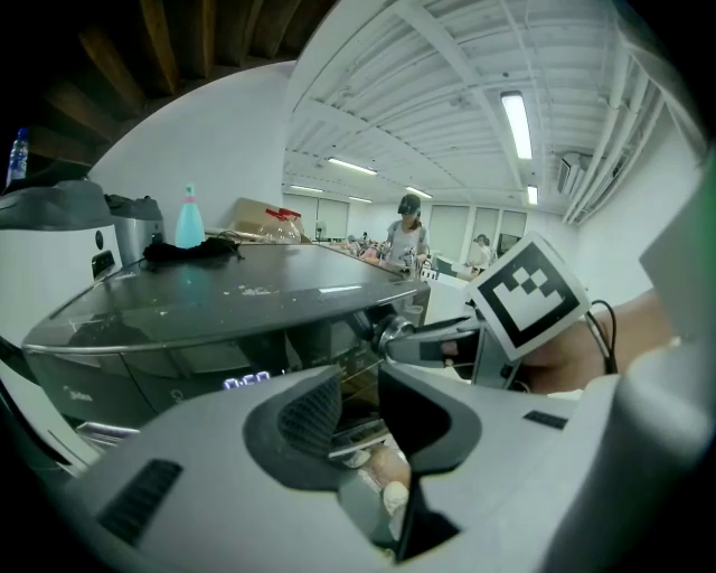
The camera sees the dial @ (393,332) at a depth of 205 mm.
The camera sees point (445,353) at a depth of 131 mm.
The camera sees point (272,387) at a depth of 72 mm.
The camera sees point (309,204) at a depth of 5538 mm.
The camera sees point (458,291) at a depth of 2564 mm.
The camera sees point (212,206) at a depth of 979 mm.
